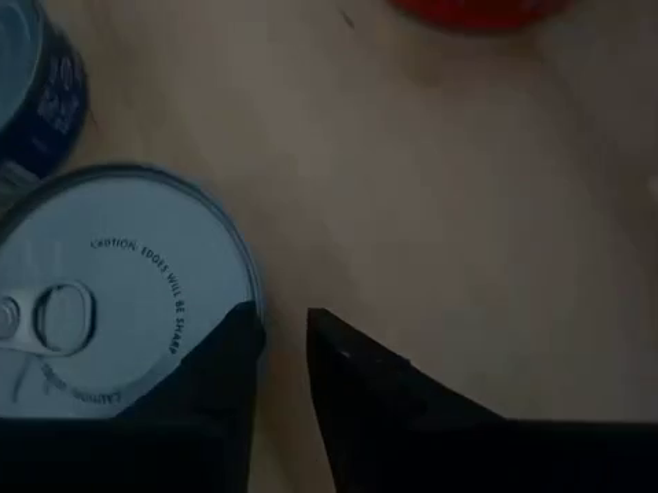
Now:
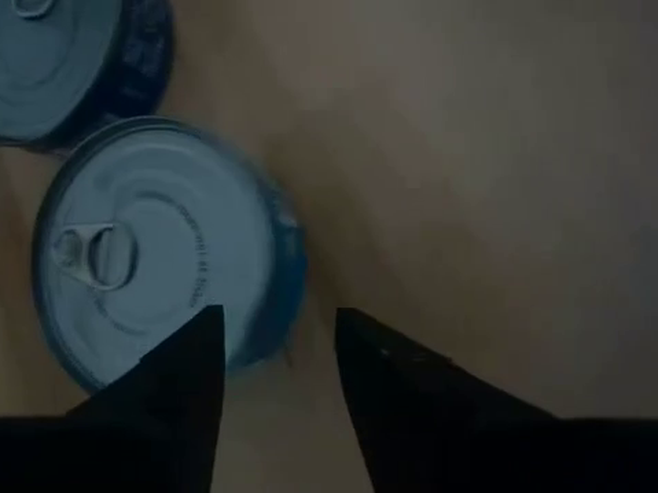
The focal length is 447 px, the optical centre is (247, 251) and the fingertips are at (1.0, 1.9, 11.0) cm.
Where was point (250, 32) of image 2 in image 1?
[167, 106]
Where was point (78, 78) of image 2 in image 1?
out of view
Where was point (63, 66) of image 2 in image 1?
out of view
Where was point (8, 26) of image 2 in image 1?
out of view
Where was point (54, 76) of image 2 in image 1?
out of view
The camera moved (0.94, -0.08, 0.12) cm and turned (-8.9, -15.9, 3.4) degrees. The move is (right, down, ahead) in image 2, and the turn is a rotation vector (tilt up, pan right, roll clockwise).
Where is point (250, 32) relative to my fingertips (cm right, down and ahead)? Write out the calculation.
In image 1: (167, 106)
Lens distortion: small
Without the rotation = (167, 106) rotated by (8.9, 15.9, -3.4) degrees = (280, 29)
Parallax in x = 280 − 250 = 30 px
Pixels from centre = 280 − 247 = 33 px
Depth = (focal length × move right − pixels from centre × move ahead) / parallax = (447 × 0.94 − 33 × 0.12) / 30 = (420.18 − 3.96) / 30 = 416.22 / 30 = 13.9 cm
Right of the camera = (x − centre x) × depth / focal length = (250 − 247) × 13.9 / 447 = 0.1 cm
Down from the camera = (y − centre y) × depth / focal length = (32 − 251) × 13.9 / 447 = -6.8 cm
From the fingertips = (right, down, depth) − fingertips = (0.1, -6.8, 13.9) − (1.0, 1.9, 11.0) = (-0.9, -8.7, 2.9) cm
Would the fingertips close on that exact spot? no
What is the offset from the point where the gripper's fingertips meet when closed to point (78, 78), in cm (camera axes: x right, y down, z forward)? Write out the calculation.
In image 1: out of view, so can't triangulate
Estimated depth ≈ 14.0 cm
Right of the camera = (x − centre x) × depth / focal length = (78 − 247) × 14.0 / 447 = -5.3 cm
Down from the camera = (y − centre y) × depth / focal length = (78 − 251) × 14.0 / 447 = -5.4 cm
From the fingertips = (right, down, depth) − fingertips = (-5.3, -5.4, 14.0) − (1.0, 1.9, 11.0) = (-6.3, -7.3, 3.0) cm
Would the fingertips close on that exact spot? no
